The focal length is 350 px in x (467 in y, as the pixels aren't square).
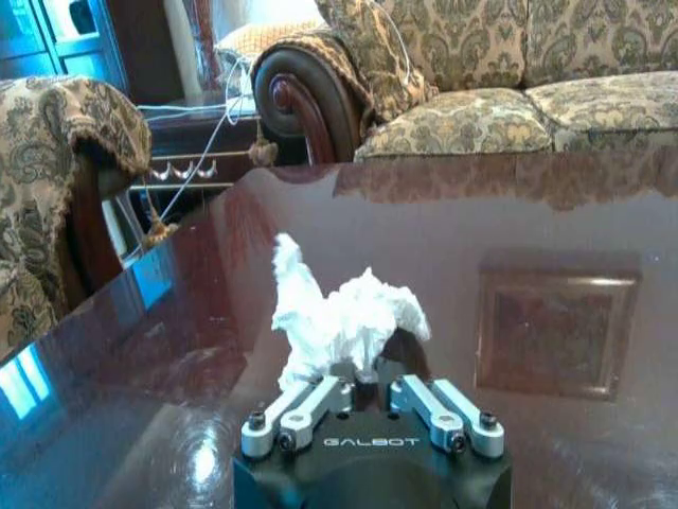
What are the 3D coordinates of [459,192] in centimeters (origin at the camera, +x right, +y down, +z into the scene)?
(15.6, -6.6, 45.8)

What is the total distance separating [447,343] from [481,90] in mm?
1213

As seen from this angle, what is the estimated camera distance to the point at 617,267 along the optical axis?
29.3cm

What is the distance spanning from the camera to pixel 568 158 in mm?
510

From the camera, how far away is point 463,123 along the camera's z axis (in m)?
0.915

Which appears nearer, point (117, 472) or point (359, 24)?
point (117, 472)

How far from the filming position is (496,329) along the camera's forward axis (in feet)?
0.823

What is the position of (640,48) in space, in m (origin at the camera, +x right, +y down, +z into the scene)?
(0.995, -0.525, 1.142)

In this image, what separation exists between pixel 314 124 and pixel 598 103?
732 millimetres

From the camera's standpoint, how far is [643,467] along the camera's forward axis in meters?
0.163

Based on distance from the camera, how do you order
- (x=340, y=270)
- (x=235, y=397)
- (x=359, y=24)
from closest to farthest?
(x=235, y=397) → (x=340, y=270) → (x=359, y=24)

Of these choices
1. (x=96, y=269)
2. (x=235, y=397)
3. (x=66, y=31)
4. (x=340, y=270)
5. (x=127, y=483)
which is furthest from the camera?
(x=66, y=31)

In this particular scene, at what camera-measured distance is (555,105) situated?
948 millimetres

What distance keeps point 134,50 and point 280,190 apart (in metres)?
1.744

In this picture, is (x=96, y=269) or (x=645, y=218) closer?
(x=645, y=218)

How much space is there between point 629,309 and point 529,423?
0.438 ft

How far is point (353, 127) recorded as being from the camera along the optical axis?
100.4cm

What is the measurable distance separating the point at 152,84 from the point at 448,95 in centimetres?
160.1

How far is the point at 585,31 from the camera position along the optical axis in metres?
1.179

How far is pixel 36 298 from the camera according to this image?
619 mm

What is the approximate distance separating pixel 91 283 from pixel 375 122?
31.05 inches

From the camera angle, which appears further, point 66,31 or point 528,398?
point 66,31

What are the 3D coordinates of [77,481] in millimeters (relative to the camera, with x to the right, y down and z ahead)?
(-154, 97, 198)
